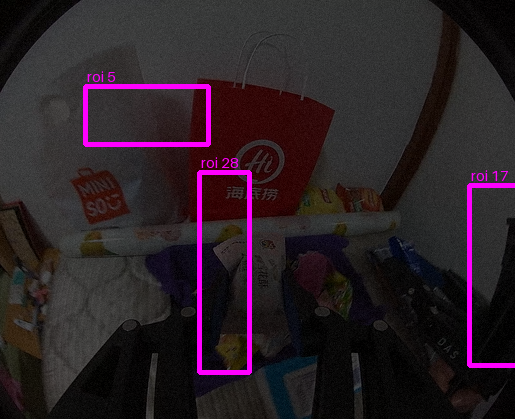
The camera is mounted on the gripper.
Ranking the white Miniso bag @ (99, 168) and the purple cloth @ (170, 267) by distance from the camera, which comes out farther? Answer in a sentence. The farther one is the purple cloth.
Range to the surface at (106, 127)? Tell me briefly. Depth: 17.0 cm.
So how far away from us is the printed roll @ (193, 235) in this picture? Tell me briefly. 31.0 cm or so.
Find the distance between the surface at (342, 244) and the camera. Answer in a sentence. It's 38.5 cm away.
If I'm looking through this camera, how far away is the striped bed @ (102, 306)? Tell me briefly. About 22.6 cm.
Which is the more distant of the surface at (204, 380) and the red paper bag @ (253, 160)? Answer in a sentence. The red paper bag @ (253, 160) is deeper.
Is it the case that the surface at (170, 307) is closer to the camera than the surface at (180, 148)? Yes
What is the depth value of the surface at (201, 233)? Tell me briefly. Somewhere near 31.5 cm.
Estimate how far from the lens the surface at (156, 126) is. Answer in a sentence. It's about 26.4 cm away.
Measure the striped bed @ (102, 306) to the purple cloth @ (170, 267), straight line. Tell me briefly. Straight line: 14.0 cm.
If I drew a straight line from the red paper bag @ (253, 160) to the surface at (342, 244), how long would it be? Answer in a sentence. My estimate is 24.7 cm.
